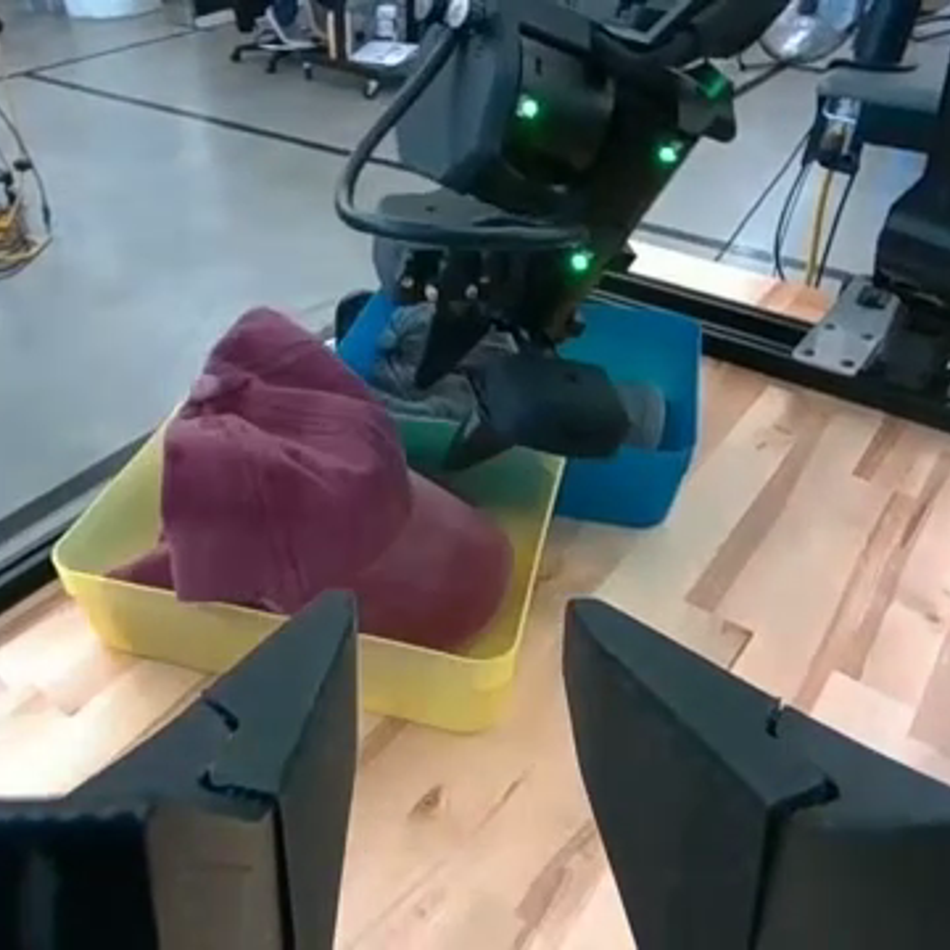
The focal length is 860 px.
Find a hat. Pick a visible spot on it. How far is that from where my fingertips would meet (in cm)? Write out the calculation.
Where the fingertips would meet: at (472, 633), depth ≈ 11.0 cm
Hat: at (307, 515), depth ≈ 41.9 cm
Forward = object depth − fingertip depth = 41.9 − 11.0 = 30.9 cm
Right of the fingertips ≈ -5.2 cm
Down from the fingertips ≈ -0.3 cm
Straight-line distance = √(forward² + right² + down²) = √(30.9² + (-5.2)² + (-0.3)²) = 31.3 cm
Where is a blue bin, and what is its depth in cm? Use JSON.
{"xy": [639, 341], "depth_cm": 65.0}
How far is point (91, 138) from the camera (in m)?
3.622
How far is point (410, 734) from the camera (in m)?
0.443
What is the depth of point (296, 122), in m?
3.561
